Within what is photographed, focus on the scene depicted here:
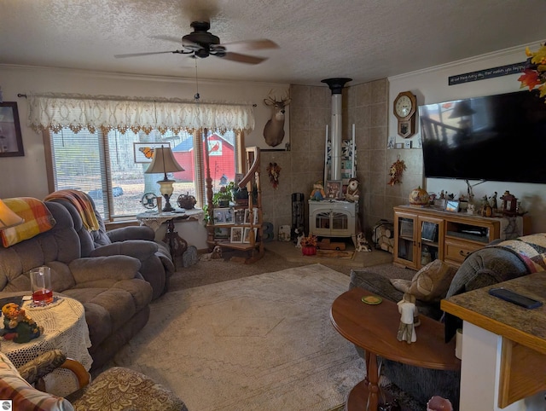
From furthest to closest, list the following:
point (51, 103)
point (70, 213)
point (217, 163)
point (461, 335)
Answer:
1. point (217, 163)
2. point (51, 103)
3. point (70, 213)
4. point (461, 335)

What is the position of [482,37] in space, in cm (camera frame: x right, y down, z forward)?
(185, -148, 329)

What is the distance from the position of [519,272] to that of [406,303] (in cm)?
53

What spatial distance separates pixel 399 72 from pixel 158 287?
3799 mm

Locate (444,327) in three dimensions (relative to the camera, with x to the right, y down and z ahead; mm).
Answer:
(787, 560, 1721)

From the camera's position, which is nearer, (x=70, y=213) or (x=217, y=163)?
(x=70, y=213)

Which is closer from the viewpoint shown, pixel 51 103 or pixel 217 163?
pixel 51 103

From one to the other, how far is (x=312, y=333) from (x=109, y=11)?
2.72 m

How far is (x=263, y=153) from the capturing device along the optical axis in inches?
214

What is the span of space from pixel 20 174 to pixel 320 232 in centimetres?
371

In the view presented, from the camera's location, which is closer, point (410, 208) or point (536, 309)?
point (536, 309)

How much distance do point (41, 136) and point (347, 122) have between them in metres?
4.10

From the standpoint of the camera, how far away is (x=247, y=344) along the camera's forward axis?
275 cm

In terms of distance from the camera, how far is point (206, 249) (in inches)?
207

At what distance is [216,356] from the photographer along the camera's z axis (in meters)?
2.58

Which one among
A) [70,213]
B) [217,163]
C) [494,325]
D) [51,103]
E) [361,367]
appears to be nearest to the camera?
[494,325]

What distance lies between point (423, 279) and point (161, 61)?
337 cm

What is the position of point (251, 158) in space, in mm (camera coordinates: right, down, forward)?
(-295, -642, 5070)

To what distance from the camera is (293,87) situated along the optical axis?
18.1ft

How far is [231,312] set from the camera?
3283 millimetres

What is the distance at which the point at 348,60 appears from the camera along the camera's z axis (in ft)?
13.3

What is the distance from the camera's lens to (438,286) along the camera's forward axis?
200cm

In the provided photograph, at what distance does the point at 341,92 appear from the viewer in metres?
5.51
